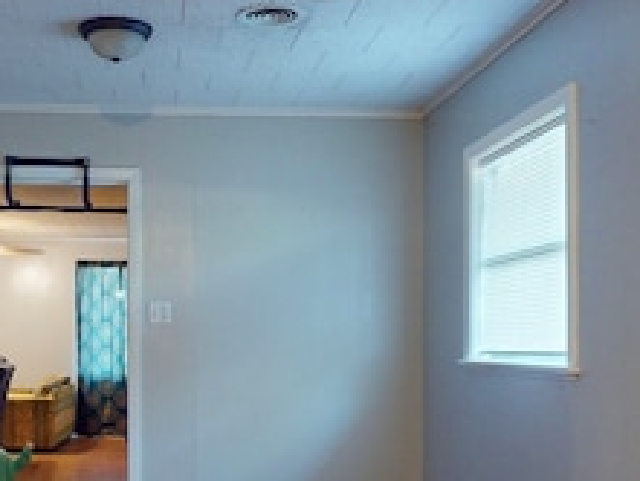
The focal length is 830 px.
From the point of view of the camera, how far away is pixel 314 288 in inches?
177

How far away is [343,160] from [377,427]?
1.44m

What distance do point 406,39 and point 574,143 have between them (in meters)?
0.86

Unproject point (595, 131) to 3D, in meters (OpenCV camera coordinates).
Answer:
(0.86, -0.33, 2.92)

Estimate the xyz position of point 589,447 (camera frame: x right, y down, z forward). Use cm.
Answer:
(86, 69, 283)

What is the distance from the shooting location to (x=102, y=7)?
301 cm

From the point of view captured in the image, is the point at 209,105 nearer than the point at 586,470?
No

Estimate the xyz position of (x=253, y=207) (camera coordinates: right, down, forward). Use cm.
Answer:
(-38, -17, 447)

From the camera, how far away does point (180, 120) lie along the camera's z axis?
4.44m

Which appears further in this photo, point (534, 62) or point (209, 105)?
point (209, 105)

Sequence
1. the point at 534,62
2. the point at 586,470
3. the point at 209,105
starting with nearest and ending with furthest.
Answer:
the point at 586,470, the point at 534,62, the point at 209,105

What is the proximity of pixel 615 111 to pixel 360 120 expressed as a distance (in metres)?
1.95

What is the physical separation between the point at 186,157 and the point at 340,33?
1.33 meters

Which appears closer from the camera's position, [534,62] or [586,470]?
[586,470]

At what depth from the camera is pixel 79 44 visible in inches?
133

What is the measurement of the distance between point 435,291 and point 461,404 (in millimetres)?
668

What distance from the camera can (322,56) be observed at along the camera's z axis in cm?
369

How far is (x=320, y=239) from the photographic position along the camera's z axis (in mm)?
4524

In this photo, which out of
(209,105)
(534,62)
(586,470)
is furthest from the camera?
(209,105)

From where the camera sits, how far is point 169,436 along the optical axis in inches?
168

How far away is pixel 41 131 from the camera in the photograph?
4.27 meters

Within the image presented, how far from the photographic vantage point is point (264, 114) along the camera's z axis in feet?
14.8

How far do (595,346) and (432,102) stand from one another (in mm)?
1950
